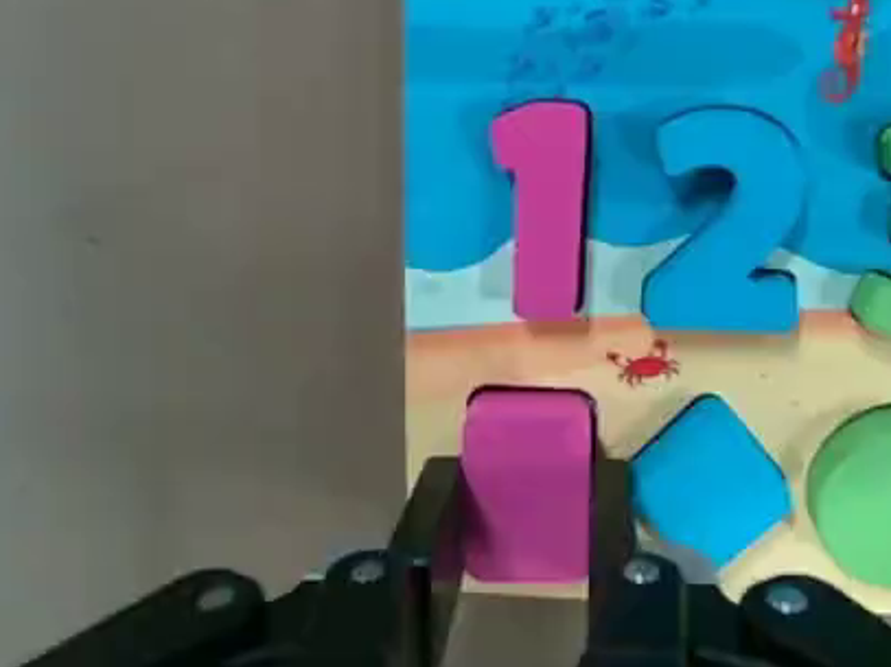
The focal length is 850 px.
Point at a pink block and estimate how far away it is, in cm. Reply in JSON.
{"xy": [530, 436], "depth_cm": 14.4}
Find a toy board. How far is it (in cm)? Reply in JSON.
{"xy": [841, 18], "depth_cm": 14.0}
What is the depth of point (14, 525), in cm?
17.3
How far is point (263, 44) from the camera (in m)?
0.150
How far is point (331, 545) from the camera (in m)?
0.170
